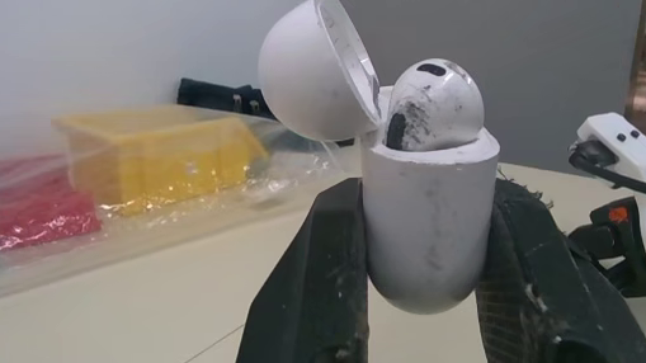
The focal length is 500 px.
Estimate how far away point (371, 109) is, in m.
0.074
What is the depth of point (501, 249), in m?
0.072
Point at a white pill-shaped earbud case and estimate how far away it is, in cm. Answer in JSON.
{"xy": [430, 155], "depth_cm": 7.0}
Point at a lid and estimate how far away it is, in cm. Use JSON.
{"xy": [315, 67], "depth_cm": 7.0}
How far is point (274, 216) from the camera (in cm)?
48.4
